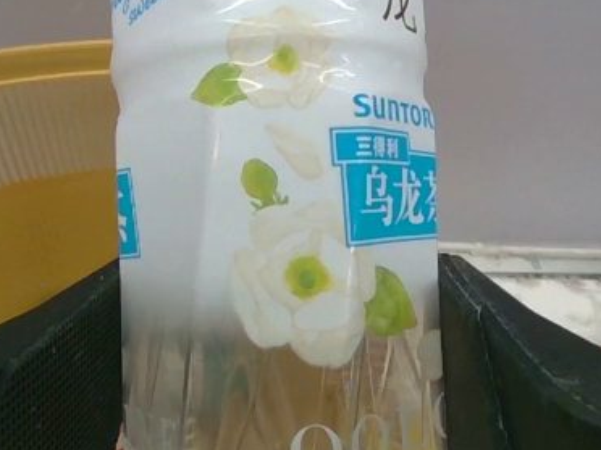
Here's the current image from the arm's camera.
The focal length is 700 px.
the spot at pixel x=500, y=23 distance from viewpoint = 44 centimeters
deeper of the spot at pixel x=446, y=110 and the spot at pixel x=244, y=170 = The spot at pixel x=446, y=110
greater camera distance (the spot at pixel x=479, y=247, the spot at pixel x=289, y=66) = The spot at pixel x=479, y=247
